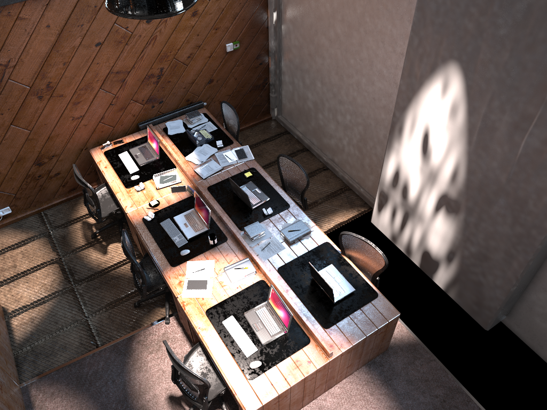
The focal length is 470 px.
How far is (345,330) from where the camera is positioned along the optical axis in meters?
4.47

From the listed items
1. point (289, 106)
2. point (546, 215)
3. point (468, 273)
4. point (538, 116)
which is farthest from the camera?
point (289, 106)

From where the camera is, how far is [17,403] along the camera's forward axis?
4.54m

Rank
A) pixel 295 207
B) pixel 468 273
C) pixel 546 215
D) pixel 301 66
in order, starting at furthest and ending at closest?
pixel 301 66, pixel 295 207, pixel 468 273, pixel 546 215

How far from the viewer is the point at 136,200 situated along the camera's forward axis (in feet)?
18.6

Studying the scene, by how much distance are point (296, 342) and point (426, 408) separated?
1.53 meters

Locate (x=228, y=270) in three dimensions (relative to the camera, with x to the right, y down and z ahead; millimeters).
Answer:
(-467, 676, 4897)

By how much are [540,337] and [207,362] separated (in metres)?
3.44

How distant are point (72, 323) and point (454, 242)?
4.32 m

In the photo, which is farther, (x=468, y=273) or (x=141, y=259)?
(x=141, y=259)

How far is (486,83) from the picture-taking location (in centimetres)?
385

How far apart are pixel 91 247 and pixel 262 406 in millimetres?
3300

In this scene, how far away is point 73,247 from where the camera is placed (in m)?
6.13

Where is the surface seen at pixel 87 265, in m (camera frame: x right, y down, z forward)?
(-2.33, 0.76, 5.94)

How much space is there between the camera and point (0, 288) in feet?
18.8

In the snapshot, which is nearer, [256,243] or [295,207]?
[256,243]

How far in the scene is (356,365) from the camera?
15.8ft

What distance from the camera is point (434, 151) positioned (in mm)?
4674

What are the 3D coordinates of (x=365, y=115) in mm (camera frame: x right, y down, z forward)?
(1146, -1126, 5927)

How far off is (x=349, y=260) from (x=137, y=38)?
3730 millimetres

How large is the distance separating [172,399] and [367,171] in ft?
12.1

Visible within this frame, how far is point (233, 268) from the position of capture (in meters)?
4.91

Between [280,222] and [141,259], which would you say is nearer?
[280,222]
